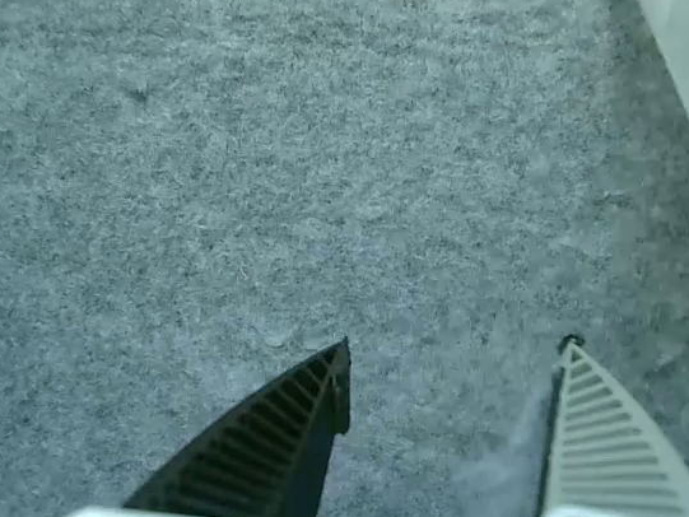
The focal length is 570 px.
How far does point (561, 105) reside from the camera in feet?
0.592

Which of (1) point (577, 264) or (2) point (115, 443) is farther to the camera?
(2) point (115, 443)

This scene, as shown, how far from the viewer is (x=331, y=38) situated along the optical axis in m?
0.187

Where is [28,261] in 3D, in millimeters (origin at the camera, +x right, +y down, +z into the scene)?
(-113, 1, 212)

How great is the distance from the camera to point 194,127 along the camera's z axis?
19.7cm

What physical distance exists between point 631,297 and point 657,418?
0.043 meters

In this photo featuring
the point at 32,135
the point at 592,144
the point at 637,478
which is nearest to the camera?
the point at 637,478

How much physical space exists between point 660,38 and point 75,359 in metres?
0.222

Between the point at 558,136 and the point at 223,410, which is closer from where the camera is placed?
the point at 558,136

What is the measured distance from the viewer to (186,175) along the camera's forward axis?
0.655ft

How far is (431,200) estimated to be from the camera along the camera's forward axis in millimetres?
190

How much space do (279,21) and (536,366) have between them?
0.469ft

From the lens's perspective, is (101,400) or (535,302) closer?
(535,302)

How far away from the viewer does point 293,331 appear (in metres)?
0.203

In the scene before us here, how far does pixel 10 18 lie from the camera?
199 mm

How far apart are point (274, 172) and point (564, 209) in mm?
97

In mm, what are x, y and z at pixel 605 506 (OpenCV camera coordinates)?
(36, 34, 77)

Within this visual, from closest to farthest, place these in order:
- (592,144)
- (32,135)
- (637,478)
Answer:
1. (637,478)
2. (592,144)
3. (32,135)

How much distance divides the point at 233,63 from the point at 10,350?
134 mm

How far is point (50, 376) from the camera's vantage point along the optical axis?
217 millimetres

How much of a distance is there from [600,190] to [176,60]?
145mm

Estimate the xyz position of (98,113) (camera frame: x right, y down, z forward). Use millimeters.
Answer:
(-84, -49, 200)

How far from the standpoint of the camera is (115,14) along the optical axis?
194 millimetres
